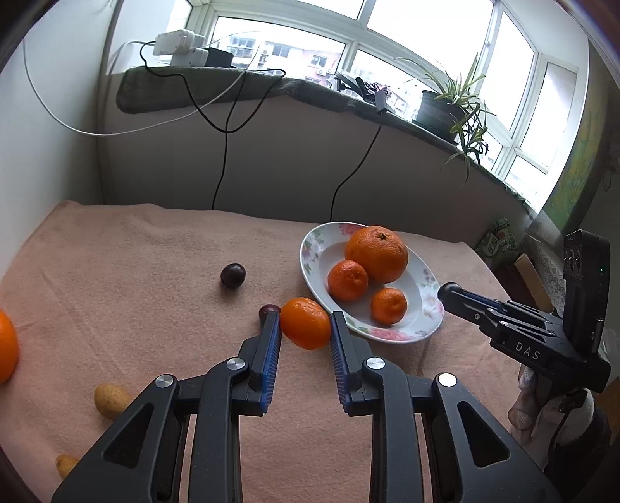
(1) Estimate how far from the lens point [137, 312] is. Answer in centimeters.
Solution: ~16.5 cm
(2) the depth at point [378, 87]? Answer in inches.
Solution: ~16.4 in
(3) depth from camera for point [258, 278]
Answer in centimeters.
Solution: ~23.8 cm
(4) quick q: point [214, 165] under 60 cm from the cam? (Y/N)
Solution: Y
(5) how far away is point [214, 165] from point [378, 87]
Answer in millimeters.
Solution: ~395 mm
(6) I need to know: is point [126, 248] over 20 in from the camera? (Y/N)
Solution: N
